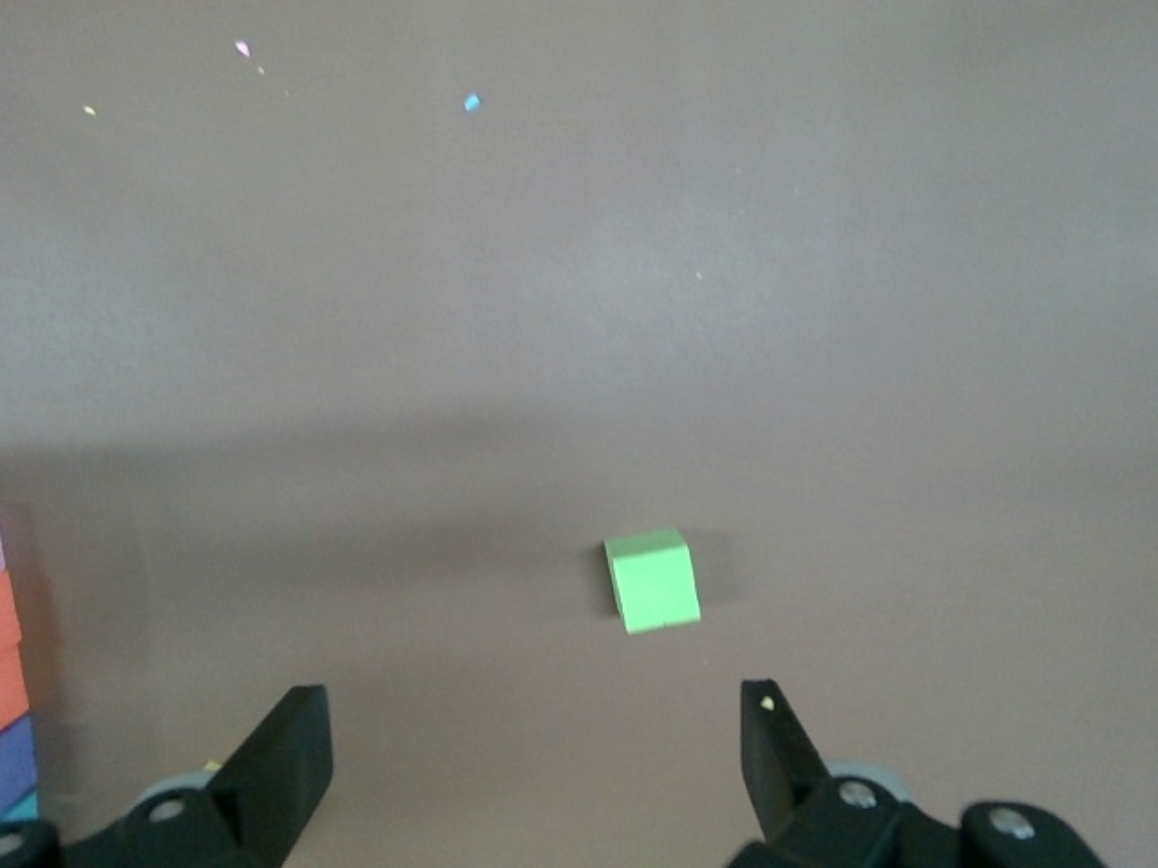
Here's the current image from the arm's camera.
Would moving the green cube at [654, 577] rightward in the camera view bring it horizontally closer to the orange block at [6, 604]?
no
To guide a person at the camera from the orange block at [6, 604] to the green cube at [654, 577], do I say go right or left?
right
